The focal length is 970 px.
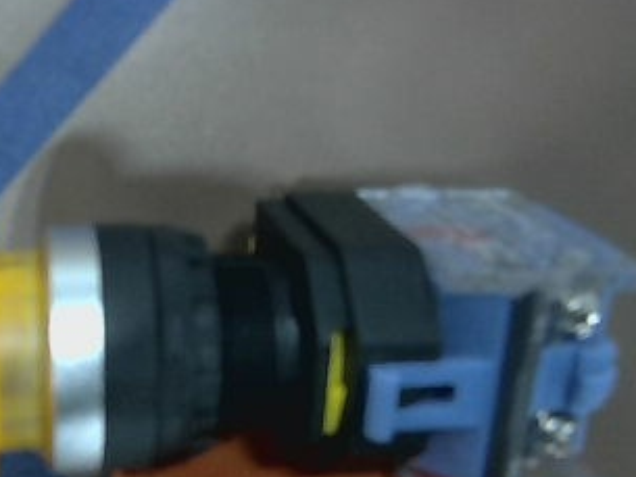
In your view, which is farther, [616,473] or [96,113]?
[616,473]

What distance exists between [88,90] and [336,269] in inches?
1.85

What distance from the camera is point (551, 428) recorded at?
116mm

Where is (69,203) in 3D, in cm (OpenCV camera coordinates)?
(-3.6, -0.5, 13.6)

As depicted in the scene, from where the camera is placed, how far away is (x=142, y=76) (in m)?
0.13

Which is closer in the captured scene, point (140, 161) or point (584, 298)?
point (584, 298)

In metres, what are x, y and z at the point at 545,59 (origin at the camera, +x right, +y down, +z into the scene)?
(0.030, -0.024, 0.135)

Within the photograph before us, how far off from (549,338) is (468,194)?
0.03 metres

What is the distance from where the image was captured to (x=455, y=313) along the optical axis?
0.11 m

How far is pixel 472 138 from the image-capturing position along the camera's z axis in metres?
0.14

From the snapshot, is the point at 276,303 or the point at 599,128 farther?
the point at 599,128

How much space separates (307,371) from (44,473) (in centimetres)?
6.4

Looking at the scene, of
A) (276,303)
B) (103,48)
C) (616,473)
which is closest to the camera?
(276,303)

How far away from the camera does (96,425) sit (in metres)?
0.10

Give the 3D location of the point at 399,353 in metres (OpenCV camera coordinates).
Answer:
(0.009, 0.012, 0.106)

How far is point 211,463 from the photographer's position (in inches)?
4.52

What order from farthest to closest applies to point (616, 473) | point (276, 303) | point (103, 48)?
1. point (616, 473)
2. point (103, 48)
3. point (276, 303)

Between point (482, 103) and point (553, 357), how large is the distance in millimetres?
39

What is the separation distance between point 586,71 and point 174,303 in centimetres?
6.7

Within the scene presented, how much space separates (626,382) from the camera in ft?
0.49

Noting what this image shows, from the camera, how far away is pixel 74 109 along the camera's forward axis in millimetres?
132

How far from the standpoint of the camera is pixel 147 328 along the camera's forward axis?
104mm
